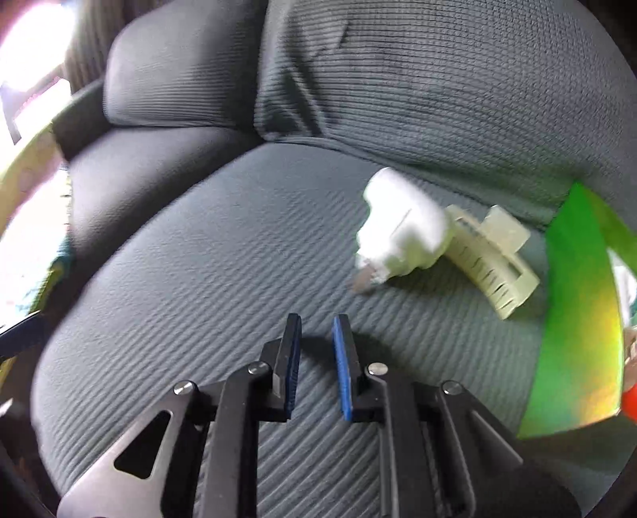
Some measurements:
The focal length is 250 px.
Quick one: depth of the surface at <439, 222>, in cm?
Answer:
12.3 cm
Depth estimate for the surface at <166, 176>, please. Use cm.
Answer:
26.1 cm
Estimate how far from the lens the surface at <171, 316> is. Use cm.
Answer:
13.8 cm
